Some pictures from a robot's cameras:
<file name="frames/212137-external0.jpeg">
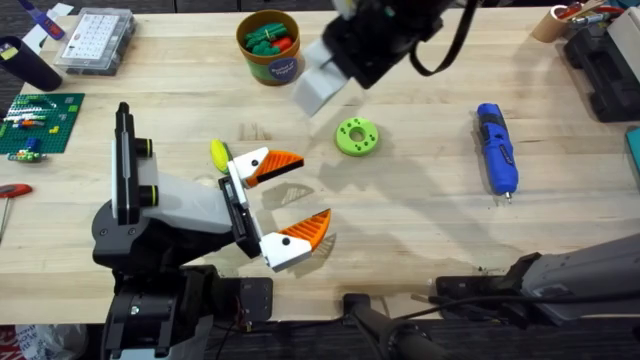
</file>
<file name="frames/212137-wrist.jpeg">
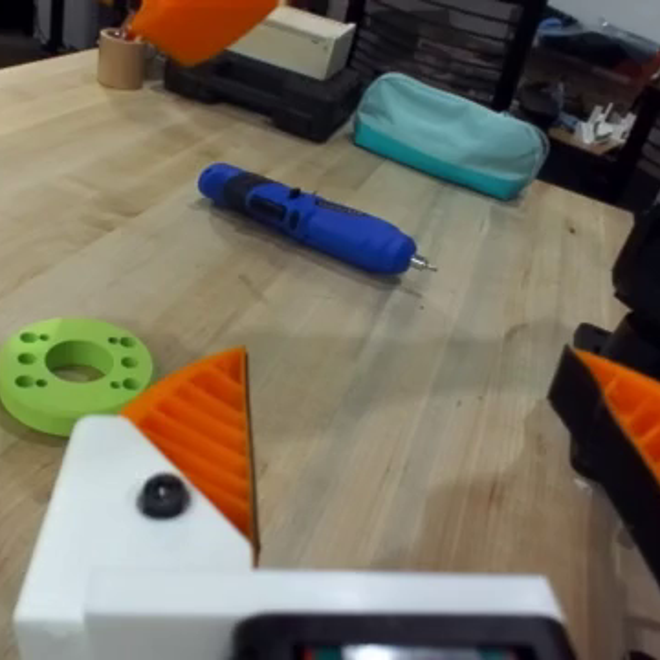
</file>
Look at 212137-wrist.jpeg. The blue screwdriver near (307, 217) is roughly 4.3cm across.
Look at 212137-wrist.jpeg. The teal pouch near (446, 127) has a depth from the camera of 81.2cm.
